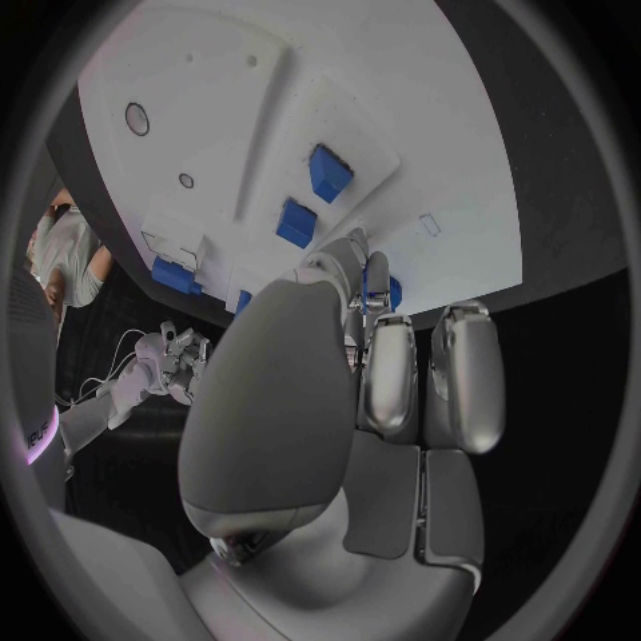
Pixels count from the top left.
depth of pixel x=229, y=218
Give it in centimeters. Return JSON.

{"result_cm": 12.0}

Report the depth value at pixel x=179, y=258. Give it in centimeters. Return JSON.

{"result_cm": 16.6}

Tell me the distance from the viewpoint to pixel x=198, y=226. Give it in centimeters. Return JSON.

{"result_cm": 14.2}

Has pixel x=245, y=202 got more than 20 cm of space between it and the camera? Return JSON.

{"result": false}

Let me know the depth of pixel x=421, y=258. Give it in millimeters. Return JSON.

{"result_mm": 132}

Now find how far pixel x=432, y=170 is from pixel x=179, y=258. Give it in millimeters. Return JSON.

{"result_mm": 242}

